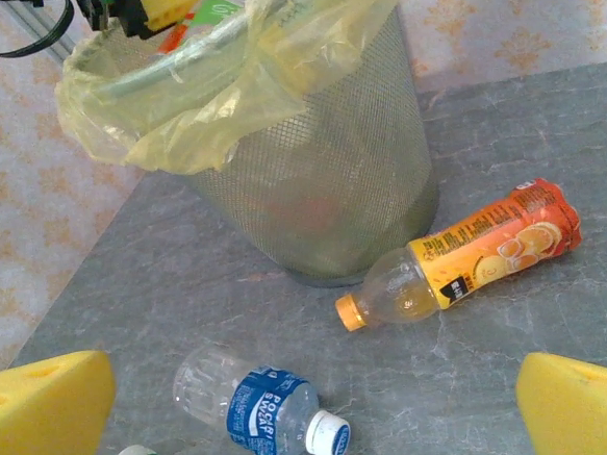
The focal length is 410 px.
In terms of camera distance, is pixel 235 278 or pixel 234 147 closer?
pixel 234 147

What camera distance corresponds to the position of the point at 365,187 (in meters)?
0.323

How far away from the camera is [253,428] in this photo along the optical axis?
314 mm

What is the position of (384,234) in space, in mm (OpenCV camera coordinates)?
(74, 7, 371)

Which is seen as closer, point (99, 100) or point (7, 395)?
point (7, 395)

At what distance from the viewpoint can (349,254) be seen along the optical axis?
1.236ft

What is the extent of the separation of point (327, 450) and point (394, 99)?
0.860 feet

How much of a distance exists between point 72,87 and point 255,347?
0.288 meters

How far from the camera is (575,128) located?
0.407 meters

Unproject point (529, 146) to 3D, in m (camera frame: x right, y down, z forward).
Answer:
(0.239, -0.086, 0.420)

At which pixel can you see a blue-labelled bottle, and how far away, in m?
(256, 409), 0.313 m

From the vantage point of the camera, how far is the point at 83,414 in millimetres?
85

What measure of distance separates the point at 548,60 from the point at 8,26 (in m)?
0.809

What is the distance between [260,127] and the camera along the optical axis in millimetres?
239

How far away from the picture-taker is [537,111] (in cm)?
44.3

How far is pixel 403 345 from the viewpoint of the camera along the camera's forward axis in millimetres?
356

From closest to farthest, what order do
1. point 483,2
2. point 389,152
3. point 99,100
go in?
point 99,100
point 389,152
point 483,2

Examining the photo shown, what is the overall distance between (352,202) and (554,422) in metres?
0.252
